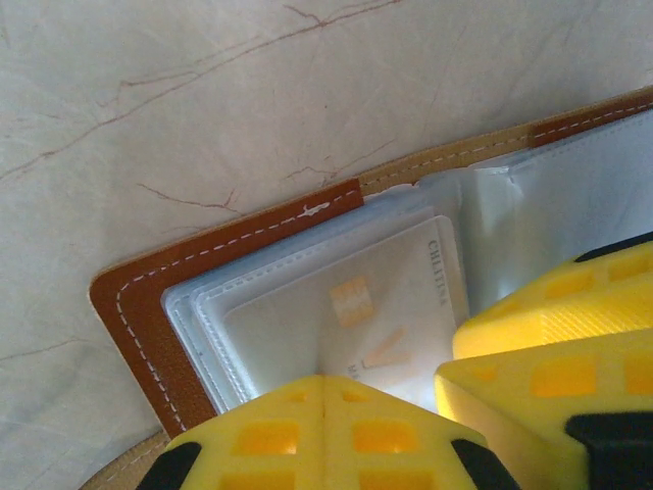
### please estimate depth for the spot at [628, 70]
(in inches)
around 4.4 in

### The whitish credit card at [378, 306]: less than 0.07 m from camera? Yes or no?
no

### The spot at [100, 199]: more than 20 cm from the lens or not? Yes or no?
no

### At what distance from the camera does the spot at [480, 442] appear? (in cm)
around 6.2 cm

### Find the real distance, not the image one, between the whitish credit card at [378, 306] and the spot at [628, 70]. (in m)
around 0.100 m

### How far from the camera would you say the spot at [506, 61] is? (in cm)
around 9.5 cm

